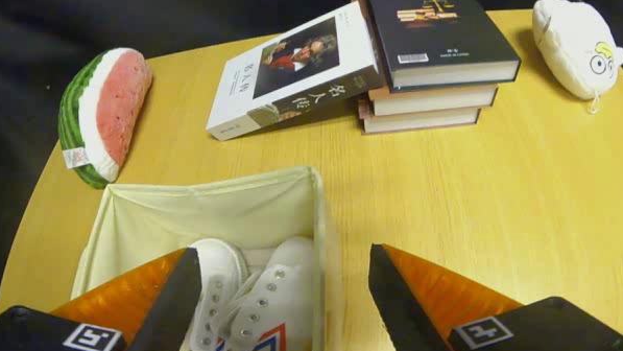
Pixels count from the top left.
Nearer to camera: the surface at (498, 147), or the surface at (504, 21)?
the surface at (498, 147)
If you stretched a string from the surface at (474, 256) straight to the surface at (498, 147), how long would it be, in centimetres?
approx. 17.5 centimeters
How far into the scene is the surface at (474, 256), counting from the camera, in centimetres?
approx. 35.2 centimeters
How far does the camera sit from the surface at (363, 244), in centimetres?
approx. 38.8 centimeters
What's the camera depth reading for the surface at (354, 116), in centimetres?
approx. 49.1 centimeters
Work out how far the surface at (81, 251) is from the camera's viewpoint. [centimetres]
approx. 44.7 centimeters
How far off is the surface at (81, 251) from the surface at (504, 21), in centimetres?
approx. 91.8 centimeters
